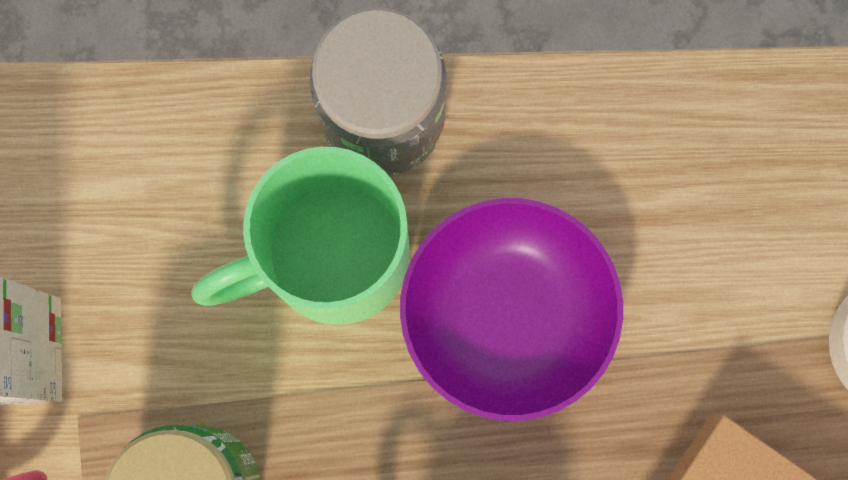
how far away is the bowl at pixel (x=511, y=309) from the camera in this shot 766 millimeters
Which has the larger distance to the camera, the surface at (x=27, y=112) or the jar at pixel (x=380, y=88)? The surface at (x=27, y=112)
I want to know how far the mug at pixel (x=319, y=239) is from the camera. 773 millimeters
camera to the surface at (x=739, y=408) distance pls 763 millimeters
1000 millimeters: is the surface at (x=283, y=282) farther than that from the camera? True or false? False
